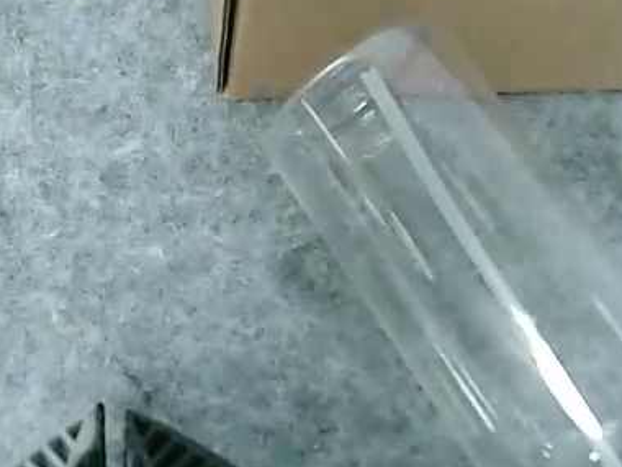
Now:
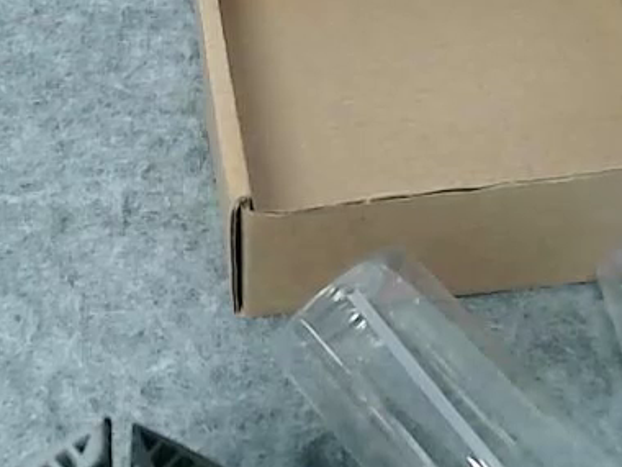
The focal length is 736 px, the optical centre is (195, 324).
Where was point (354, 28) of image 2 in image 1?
out of view
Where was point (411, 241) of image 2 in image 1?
[445, 9]
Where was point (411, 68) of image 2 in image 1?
out of view
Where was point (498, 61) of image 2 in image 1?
out of view
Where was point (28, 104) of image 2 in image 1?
out of view
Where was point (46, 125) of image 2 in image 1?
out of view
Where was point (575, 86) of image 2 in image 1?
out of view
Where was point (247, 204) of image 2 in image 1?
out of view
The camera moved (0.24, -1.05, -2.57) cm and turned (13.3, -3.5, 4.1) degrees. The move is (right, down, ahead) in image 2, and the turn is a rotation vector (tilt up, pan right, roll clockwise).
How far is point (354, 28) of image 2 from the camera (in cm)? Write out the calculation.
Same point in image 1: out of view, so can't triangulate
Depth by eye ~ 26.3 cm
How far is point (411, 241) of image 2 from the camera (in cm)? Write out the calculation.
Same point in image 1: (445, 9)
Lens distortion: small
Without the rotation = (445, 9) rotated by (-13.3, 3.5, -4.1) degrees = (460, 174)
Disparity in y = 174 - 241 = -67 px
Pixels from centre = 174 - 324 = -150 px
Depth = (focal length * move down - pixels from centre * move ahead) / disparity = (736 * (-1.05) - (-150) * (-2.57)) / (-67) = (-772.8 - 385.5) / (-67) = -1158.3 / (-67) = 17.3 cm
